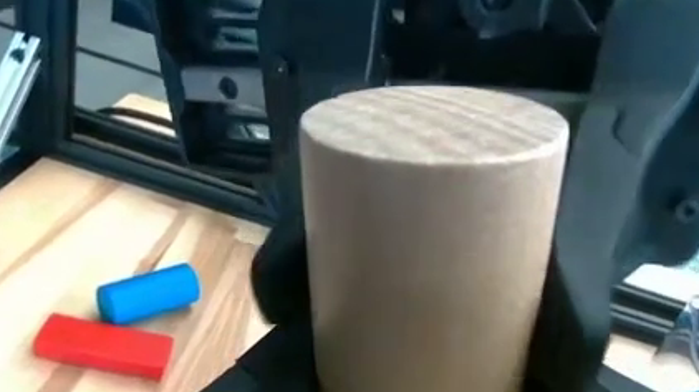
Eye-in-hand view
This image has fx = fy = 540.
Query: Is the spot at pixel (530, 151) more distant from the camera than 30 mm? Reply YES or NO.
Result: YES
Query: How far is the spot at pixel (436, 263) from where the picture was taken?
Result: around 59 mm
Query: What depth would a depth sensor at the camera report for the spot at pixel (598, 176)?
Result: around 82 mm
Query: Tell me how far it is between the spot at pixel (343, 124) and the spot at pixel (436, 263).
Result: around 19 mm
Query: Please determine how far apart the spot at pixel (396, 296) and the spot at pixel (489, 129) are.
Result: around 22 mm
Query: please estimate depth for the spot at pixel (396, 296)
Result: around 62 mm
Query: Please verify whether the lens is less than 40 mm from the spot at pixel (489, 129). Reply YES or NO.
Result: NO
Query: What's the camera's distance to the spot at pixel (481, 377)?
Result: around 67 mm
